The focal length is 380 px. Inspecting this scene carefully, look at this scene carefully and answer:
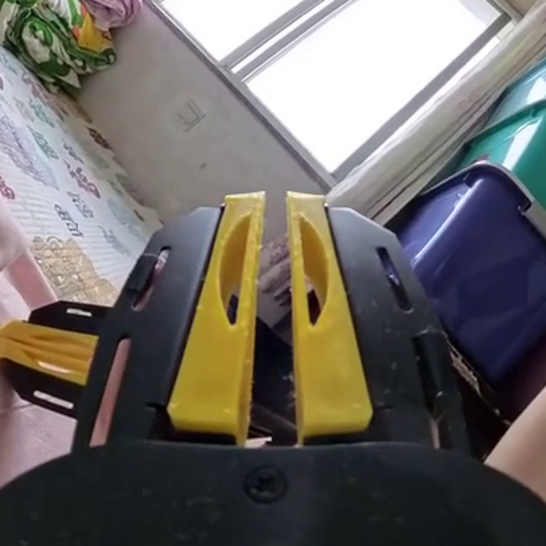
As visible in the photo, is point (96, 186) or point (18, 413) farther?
point (96, 186)

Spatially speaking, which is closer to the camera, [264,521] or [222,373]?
[264,521]

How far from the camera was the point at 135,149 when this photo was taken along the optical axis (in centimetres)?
148.7

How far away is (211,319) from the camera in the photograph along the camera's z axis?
0.084 m

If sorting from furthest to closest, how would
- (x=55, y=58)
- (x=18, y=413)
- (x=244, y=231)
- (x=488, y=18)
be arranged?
(x=488, y=18), (x=55, y=58), (x=18, y=413), (x=244, y=231)

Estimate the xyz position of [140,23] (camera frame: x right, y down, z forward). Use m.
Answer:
(-0.638, -1.134, 1.437)

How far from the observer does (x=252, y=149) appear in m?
1.483

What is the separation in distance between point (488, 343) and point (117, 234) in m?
0.934

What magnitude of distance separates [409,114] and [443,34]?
61.8 centimetres

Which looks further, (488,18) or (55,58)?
(488,18)

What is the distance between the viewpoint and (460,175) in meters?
0.913

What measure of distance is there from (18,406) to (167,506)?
10.81 inches

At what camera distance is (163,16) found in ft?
4.728

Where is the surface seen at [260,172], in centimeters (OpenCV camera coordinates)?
(-5.2, -40.0, 148.3)

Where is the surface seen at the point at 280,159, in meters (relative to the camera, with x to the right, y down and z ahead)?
(0.030, -0.458, 1.483)

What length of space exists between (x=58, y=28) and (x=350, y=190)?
1255 millimetres

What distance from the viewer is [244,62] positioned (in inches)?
66.88

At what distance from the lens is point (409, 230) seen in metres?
1.112

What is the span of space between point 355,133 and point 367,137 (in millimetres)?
63

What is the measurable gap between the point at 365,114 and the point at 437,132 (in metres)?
0.540

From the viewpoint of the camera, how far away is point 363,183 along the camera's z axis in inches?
50.27

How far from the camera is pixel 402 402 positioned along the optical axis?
0.069m

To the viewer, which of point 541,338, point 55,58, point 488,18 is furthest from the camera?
point 488,18
